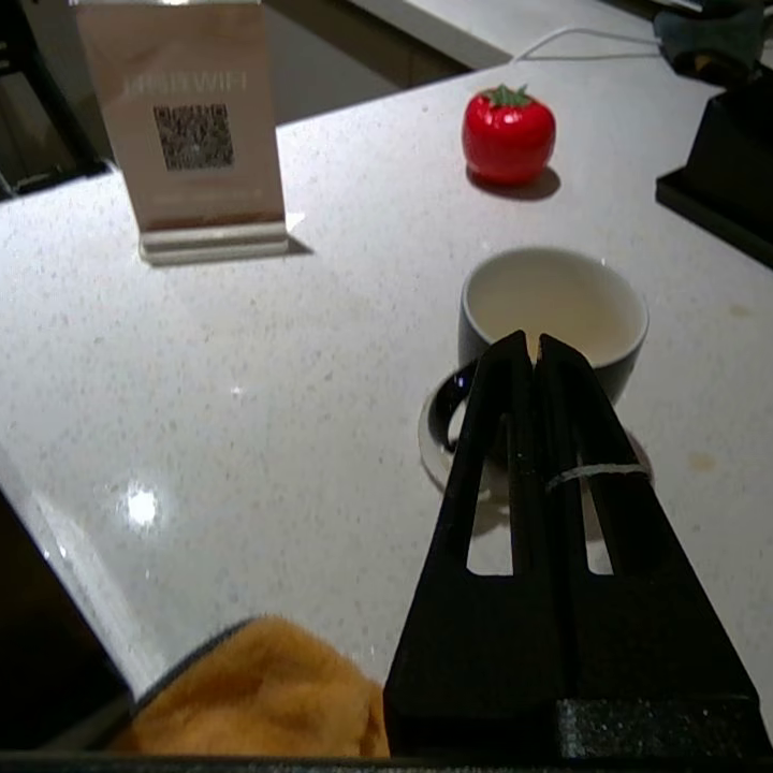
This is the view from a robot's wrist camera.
Q: What's the minimum gripper opening that fits around the QR sign at 192,125? Tell me briefly.
A: Around 4 cm across.
Q: depth of the QR sign at 192,125
Tell me briefly.
A: Close to 45 cm.
